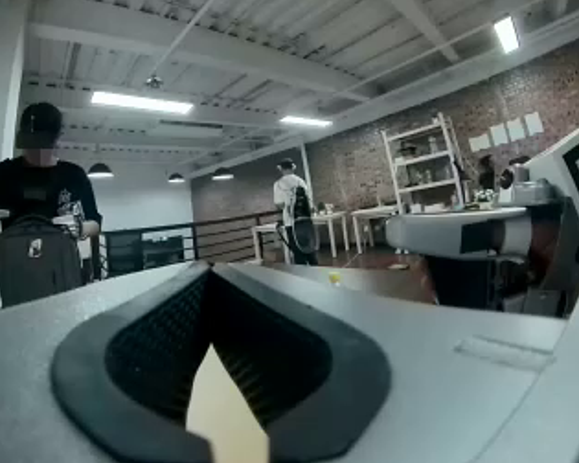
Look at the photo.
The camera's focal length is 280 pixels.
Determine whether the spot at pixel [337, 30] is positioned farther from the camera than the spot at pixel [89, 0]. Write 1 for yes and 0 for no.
1
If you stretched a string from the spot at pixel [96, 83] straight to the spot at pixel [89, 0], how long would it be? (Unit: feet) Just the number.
5.7
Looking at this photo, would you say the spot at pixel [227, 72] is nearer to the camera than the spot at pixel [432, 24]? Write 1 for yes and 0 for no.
0
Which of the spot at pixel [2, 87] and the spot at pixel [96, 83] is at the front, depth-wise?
spot at pixel [2, 87]
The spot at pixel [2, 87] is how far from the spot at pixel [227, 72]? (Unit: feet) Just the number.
9.3
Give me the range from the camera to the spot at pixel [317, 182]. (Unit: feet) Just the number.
19.8
